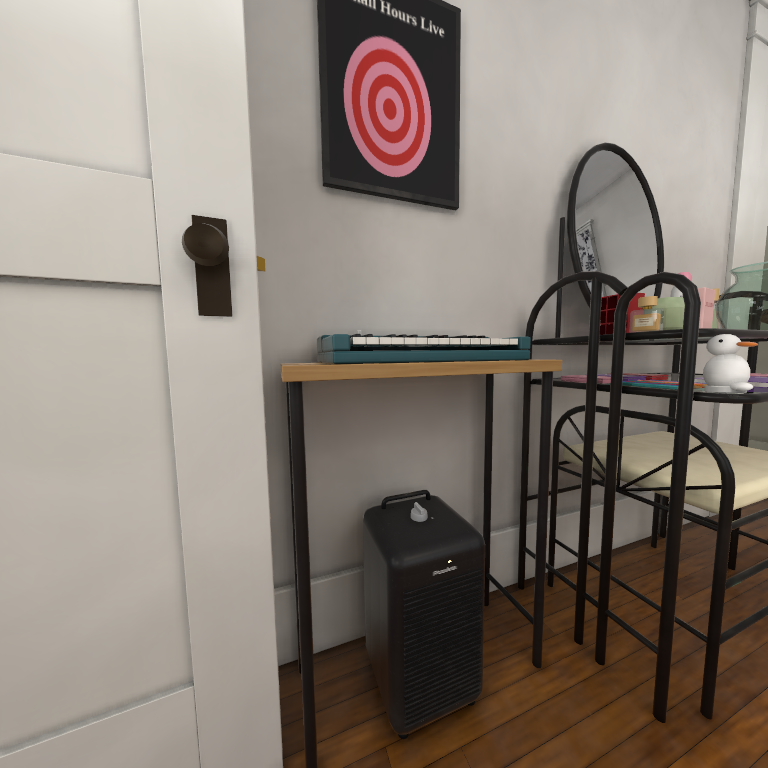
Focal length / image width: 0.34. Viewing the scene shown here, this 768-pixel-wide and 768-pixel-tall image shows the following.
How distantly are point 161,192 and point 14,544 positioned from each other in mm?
503

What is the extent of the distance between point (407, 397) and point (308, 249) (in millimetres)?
438

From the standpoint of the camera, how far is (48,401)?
0.382 meters

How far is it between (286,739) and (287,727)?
19 mm

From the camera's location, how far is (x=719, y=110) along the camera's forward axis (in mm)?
1158

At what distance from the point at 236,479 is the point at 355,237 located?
0.588 metres

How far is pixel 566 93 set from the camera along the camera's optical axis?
0.894 metres

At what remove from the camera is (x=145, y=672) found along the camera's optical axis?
447mm

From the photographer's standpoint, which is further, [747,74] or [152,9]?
[747,74]

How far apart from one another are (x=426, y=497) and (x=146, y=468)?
22.77 inches

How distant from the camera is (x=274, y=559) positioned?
2.325ft

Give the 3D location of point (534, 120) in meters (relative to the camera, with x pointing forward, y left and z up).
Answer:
(0.862, -0.443, 0.776)

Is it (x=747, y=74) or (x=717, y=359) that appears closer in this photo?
(x=717, y=359)

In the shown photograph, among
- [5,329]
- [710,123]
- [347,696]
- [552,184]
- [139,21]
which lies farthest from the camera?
[710,123]

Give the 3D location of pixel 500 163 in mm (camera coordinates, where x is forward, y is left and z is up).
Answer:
(834, -332, 628)

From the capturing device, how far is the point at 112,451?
411 mm

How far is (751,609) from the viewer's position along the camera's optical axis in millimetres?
863

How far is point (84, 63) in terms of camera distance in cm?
36.9

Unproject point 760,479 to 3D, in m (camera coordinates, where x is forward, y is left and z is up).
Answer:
(0.653, -0.839, -0.213)

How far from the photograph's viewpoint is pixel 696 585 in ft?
3.132

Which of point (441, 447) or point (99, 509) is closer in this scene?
point (99, 509)

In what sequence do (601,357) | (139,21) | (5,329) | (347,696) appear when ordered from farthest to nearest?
(601,357)
(347,696)
(139,21)
(5,329)

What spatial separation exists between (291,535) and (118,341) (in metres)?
0.551
